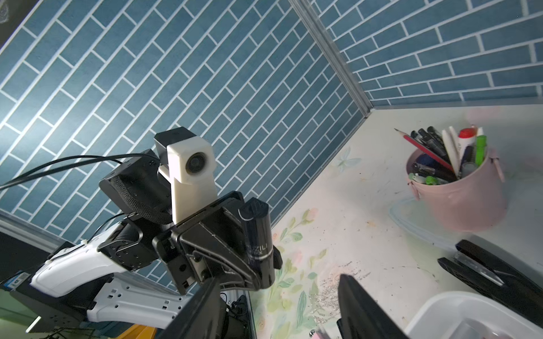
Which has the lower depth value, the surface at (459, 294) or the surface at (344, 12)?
surface at (459, 294)
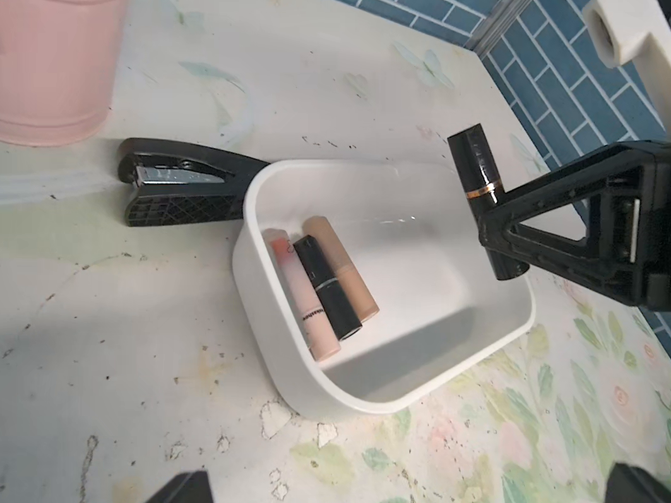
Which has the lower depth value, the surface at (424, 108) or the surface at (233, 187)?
surface at (233, 187)
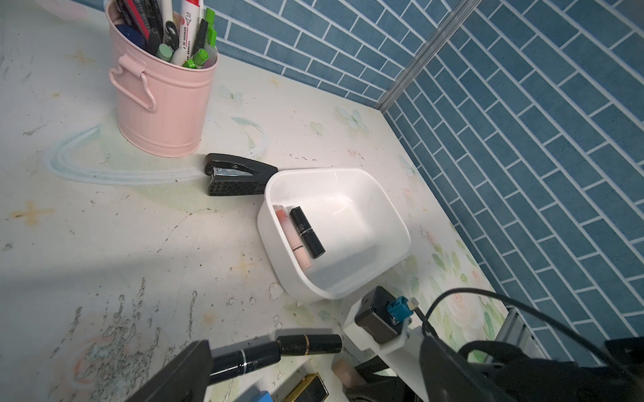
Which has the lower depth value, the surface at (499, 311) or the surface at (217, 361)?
surface at (217, 361)
